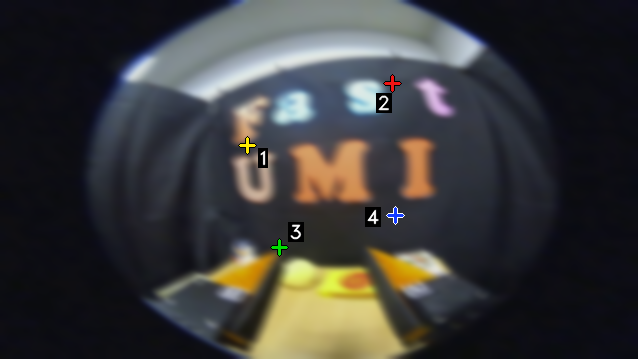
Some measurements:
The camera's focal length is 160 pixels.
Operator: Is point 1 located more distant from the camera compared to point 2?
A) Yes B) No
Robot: A
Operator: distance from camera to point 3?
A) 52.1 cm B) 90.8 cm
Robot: B
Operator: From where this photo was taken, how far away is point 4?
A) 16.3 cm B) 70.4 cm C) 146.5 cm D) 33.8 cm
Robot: B
